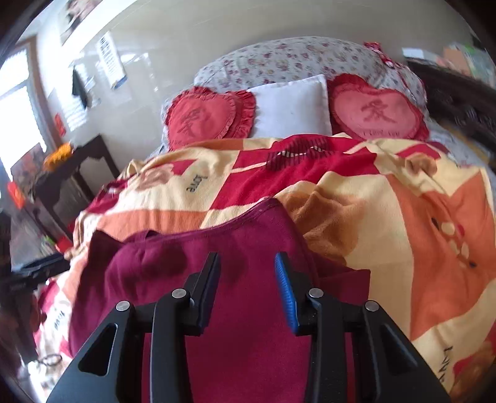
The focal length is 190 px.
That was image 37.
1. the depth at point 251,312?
14.7 cm
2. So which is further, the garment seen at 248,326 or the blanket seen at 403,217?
the blanket
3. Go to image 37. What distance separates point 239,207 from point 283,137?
40.5 cm
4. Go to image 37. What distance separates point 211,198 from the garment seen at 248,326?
21.4 cm
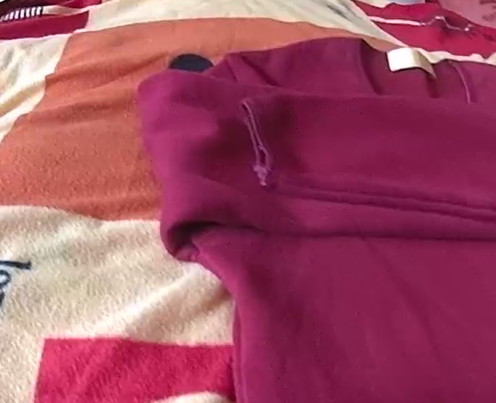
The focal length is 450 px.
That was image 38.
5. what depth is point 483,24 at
82.5 cm
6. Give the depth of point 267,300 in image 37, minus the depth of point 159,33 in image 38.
-22.6 cm
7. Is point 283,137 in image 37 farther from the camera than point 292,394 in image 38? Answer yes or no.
yes
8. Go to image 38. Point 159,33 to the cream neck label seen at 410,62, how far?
21.4 cm
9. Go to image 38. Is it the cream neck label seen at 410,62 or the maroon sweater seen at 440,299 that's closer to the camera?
the maroon sweater
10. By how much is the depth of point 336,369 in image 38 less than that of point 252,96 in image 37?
42.9 cm
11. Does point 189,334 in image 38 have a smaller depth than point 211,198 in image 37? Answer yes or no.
yes
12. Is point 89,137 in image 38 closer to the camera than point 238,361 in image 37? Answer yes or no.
no
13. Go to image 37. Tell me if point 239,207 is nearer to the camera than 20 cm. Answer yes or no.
no
